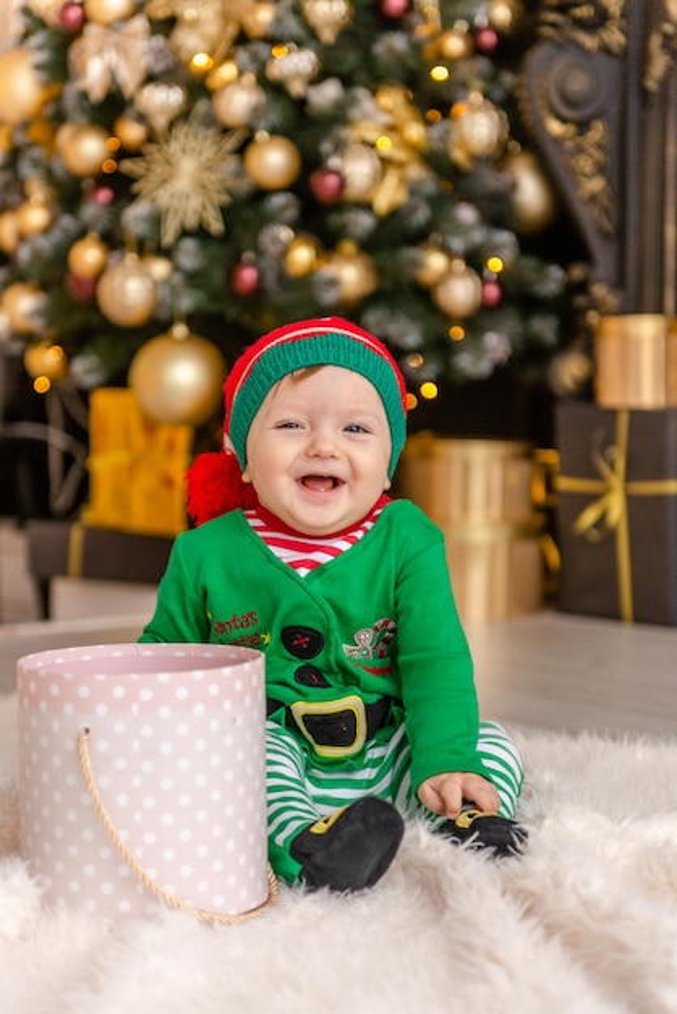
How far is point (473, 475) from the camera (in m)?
2.850
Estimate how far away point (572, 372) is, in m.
2.828
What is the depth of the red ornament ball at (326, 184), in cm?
260.0
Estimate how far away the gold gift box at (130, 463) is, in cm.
320.5
